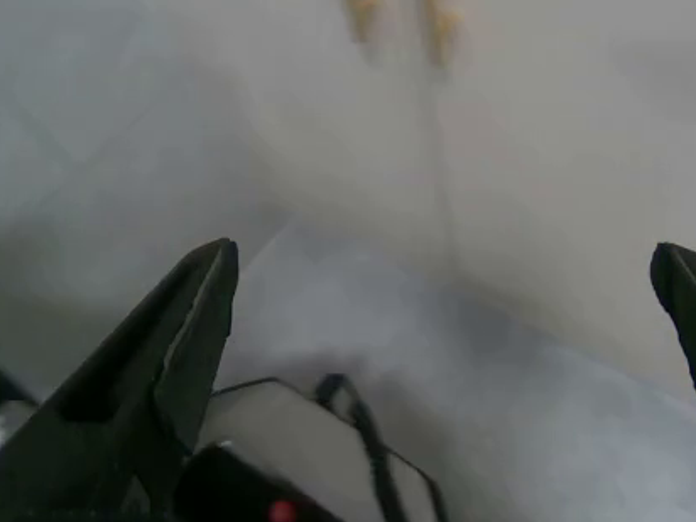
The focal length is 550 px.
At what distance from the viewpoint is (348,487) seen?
65.7 centimetres

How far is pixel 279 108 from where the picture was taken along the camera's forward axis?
693mm

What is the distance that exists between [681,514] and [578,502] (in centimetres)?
12.5

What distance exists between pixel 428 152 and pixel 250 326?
60.3 cm

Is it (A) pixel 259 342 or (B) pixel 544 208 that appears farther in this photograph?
(A) pixel 259 342

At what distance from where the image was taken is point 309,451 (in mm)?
684

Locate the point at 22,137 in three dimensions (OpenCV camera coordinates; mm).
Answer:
(-370, -142, 686)

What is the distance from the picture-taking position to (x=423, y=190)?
0.619 m

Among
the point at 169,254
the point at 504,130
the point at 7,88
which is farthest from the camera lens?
the point at 169,254

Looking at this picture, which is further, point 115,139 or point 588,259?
point 115,139

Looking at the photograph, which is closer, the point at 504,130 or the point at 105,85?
the point at 504,130

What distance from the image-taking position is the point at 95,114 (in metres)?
0.734

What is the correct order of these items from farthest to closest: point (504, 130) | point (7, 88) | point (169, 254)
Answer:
point (169, 254) → point (7, 88) → point (504, 130)

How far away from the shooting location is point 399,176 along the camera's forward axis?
628 mm

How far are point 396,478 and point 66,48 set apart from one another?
2.072ft

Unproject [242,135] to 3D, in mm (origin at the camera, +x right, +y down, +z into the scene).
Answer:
(-153, -186, 853)

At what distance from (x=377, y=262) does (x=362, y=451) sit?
39.0 cm

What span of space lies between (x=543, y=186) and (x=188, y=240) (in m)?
0.620

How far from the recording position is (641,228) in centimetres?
43.9

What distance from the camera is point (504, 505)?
2.448 feet

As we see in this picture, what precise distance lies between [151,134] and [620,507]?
805 mm

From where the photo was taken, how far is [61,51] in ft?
2.218

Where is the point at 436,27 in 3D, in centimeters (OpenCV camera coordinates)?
(6.8, -17.5, 41.5)
